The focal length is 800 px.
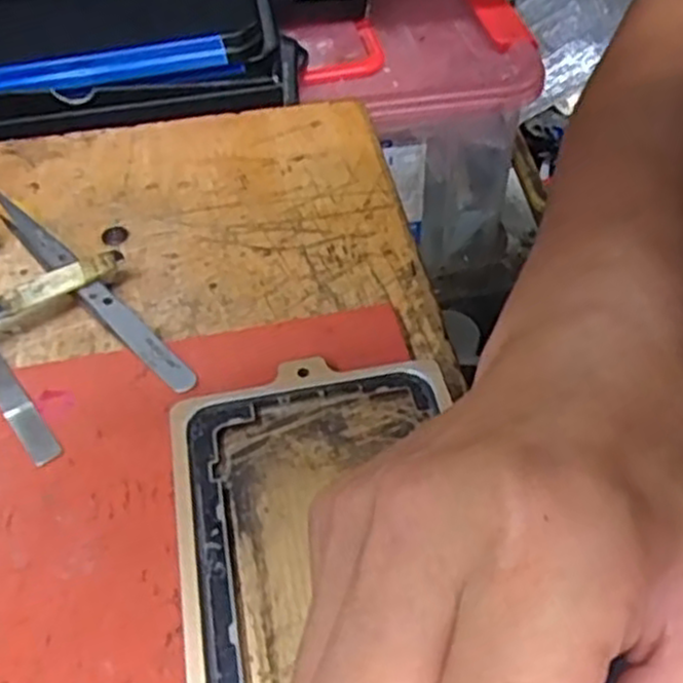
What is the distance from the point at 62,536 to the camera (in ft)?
0.74

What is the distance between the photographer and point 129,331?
0.27 meters

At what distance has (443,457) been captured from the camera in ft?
0.51

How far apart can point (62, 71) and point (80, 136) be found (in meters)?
0.03

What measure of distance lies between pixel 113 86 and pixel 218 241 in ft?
0.39

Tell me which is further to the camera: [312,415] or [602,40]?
[602,40]

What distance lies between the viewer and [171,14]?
45.1 centimetres

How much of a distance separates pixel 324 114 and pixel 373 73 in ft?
0.35

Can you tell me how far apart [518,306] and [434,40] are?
12.62 inches

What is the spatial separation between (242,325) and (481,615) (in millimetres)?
173

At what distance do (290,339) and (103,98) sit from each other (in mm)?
183

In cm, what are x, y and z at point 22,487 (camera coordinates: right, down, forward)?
(-9.5, 4.3, 23.6)

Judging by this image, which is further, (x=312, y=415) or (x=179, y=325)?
(x=179, y=325)

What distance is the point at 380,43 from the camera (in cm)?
48.4

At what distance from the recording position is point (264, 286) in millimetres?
299

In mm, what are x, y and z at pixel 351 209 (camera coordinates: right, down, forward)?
(4, -55, 329)

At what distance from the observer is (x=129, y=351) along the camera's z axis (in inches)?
10.63

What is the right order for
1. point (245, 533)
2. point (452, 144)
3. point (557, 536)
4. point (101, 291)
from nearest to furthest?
point (557, 536), point (245, 533), point (101, 291), point (452, 144)

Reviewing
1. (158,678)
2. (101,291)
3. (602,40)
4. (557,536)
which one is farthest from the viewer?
(602,40)

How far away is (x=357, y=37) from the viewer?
1.598 feet

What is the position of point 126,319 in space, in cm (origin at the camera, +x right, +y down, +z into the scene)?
(-7.5, -0.8, 27.7)

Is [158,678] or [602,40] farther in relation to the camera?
[602,40]

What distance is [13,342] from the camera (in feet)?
0.93
